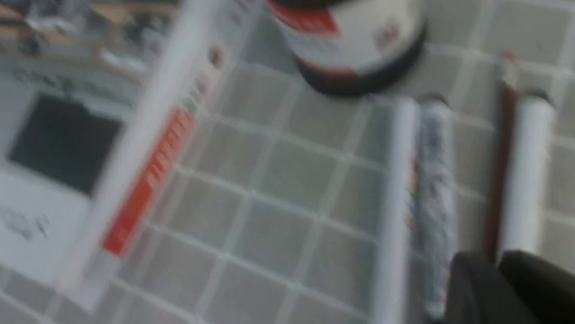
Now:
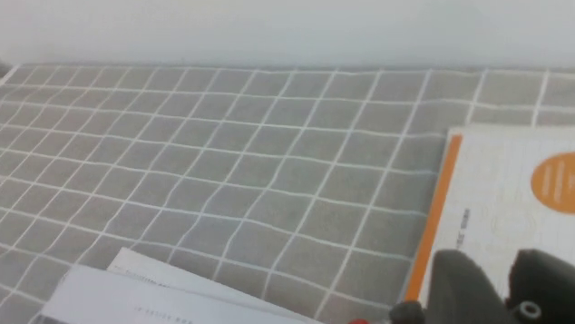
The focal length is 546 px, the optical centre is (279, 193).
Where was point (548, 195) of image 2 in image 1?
out of view
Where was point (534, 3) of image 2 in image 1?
out of view
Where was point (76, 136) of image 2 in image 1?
out of view
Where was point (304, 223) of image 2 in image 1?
out of view
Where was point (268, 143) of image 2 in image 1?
out of view
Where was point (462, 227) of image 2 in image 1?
out of view
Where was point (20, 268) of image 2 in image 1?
out of view
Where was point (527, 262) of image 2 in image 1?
on the gripper
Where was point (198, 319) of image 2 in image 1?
out of view
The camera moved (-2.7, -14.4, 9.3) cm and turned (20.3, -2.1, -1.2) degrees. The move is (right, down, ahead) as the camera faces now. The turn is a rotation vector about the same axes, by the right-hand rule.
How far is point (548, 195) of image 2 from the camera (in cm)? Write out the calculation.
Same point in image 1: out of view, so can't triangulate
Estimated depth ≈ 36.1 cm
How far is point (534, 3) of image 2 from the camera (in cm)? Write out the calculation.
Same point in image 1: out of view, so can't triangulate
Estimated depth ≈ 42.4 cm
